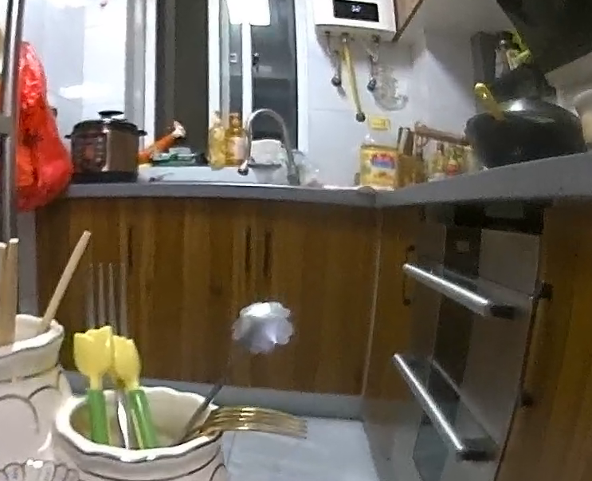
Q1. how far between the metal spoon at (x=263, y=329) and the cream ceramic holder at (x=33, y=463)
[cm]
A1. About 12.1 cm apart.

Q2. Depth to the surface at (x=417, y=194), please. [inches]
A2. Around 43.2 in.

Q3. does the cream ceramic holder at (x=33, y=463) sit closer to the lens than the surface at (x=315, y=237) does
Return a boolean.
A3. true

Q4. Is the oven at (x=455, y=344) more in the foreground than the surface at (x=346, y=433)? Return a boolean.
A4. true

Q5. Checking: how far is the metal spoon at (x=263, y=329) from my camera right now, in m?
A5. Looks like 0.212 m.

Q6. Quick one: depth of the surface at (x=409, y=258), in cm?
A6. Estimated at 121.1 cm.

